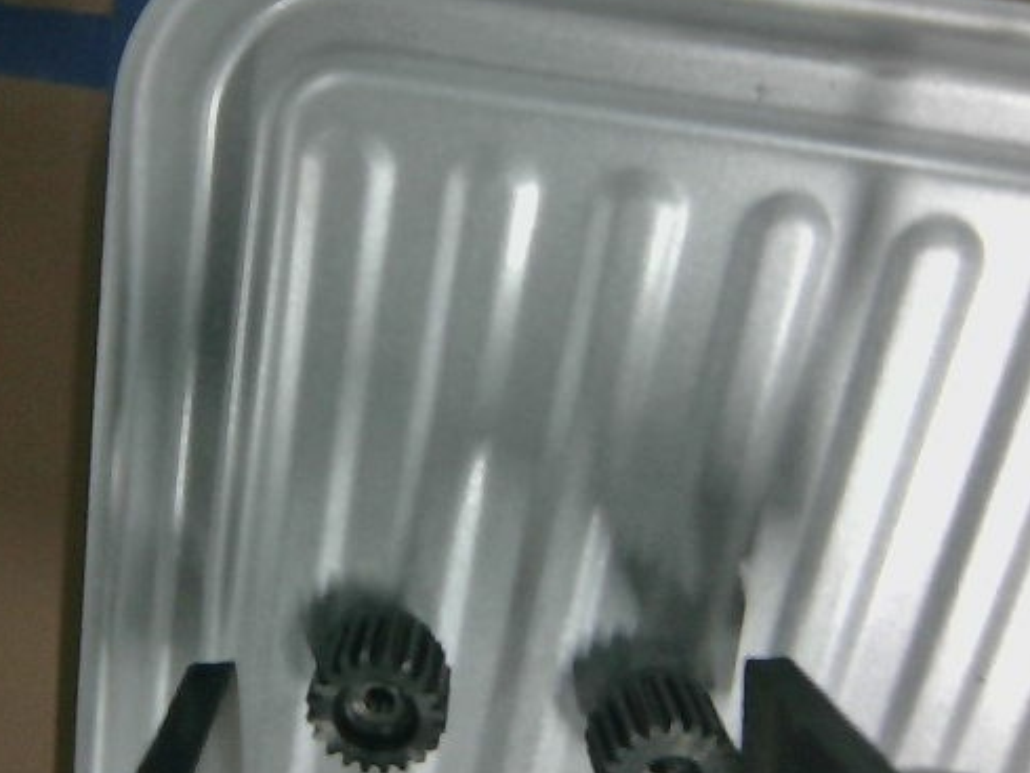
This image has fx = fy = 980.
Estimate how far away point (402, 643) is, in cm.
14.8
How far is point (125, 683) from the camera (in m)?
0.158
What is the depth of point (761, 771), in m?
0.140
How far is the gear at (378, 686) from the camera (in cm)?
14.3
